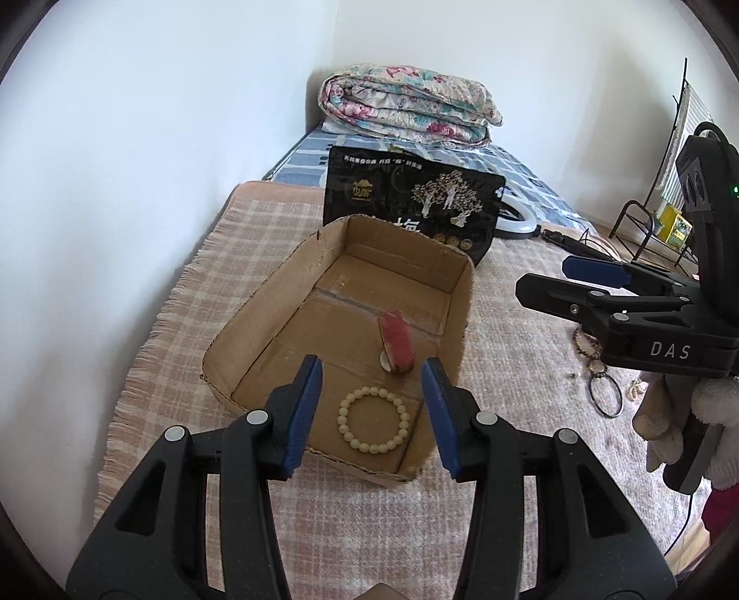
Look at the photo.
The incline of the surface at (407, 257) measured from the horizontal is 82 deg.
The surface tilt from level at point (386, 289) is 3 deg.
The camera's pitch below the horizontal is 46 deg.
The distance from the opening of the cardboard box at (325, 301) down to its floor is 0.056 metres.
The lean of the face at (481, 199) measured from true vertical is 8 deg.
